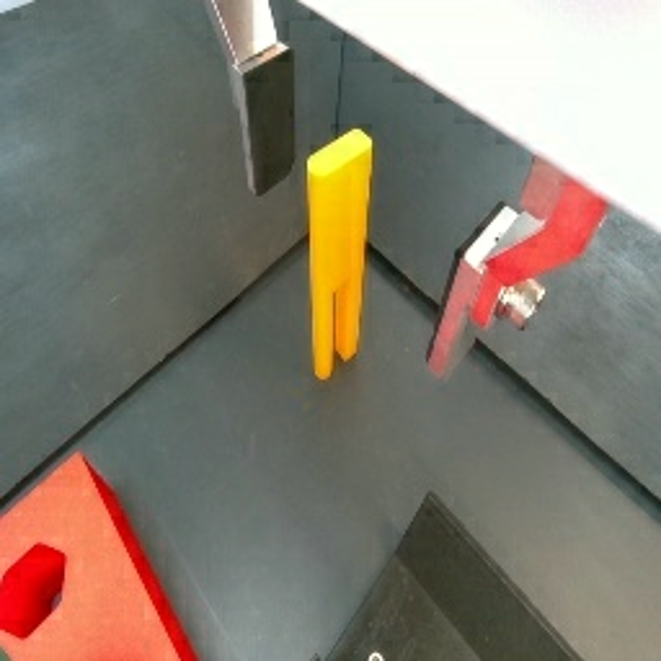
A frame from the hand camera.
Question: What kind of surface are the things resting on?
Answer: A smooth dark grey surface

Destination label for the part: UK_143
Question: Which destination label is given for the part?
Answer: The destination label given is UK_143.

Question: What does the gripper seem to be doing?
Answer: It seems to be lining up to grasp an upright piece, or to have just let go of it.

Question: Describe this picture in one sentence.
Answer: Two gripper fingers reach into a dark grey corner where a yellow two-pronged piece stands upright, with a red block that has a hole in it and a black angular object nearby.

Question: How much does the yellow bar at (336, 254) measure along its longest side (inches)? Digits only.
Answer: 5.9

